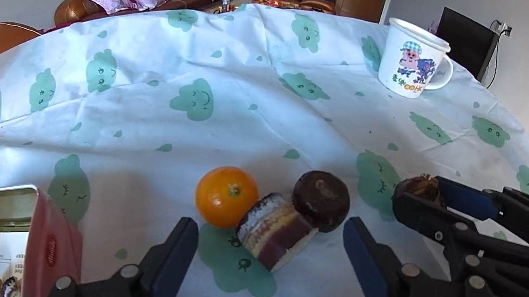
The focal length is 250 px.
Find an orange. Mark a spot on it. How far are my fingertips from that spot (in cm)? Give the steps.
Where the fingertips would meet: at (270, 222), depth ~ 13.1 cm
Orange: at (226, 191), depth ~ 12.3 cm
Ahead = object depth - fingertip depth = 12.3 - 13.1 = -0.8 cm
Right of the fingertips ~ -2.2 cm
Down from the fingertips ~ -1.7 cm
Total distance = sqrt(ahead**2 + right**2 + down**2) = sqrt((-0.8)**2 + (-2.2)**2 + (-1.7)**2) = 2.9 cm
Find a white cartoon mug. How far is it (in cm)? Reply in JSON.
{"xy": [413, 54], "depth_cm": 26.7}
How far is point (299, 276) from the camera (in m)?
0.129
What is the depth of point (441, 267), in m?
0.131
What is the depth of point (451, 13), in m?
1.280
